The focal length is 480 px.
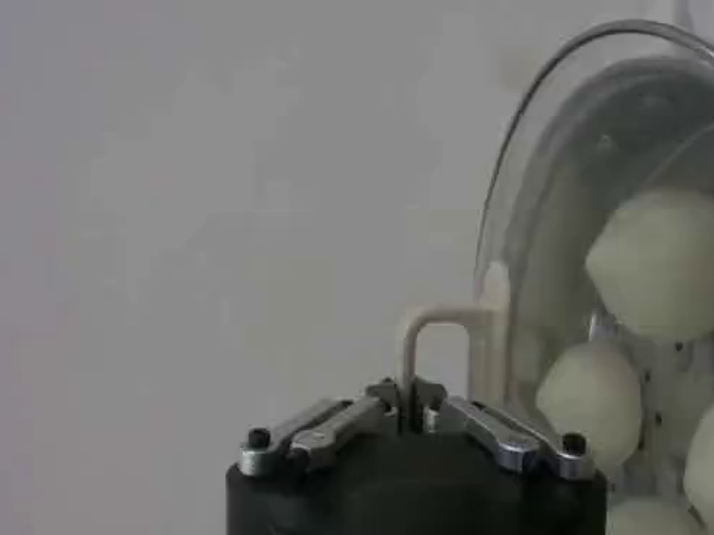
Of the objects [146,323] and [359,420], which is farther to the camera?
[146,323]

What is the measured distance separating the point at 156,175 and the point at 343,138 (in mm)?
208

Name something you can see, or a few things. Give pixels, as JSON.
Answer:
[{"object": "clear glass cover", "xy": [643, 218]}]

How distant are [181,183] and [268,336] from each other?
0.632 ft

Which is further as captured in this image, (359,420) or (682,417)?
(682,417)

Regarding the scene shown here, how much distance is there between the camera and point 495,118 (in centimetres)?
52.9

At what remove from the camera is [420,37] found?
526 mm

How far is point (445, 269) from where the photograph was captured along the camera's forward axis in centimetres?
53.9

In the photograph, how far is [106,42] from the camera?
52.7cm

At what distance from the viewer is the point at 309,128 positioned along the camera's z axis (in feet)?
1.74

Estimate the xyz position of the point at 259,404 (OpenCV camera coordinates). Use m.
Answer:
(-0.109, 0.154, 0.543)

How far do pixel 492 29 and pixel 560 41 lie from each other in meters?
0.08

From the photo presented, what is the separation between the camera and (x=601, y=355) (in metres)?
0.28

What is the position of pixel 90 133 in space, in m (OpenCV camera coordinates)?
(-0.287, -0.145, 0.530)

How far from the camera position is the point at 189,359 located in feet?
1.77

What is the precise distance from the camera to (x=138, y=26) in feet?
1.73

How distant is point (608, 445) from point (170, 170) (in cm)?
48.3

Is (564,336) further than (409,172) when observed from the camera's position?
No
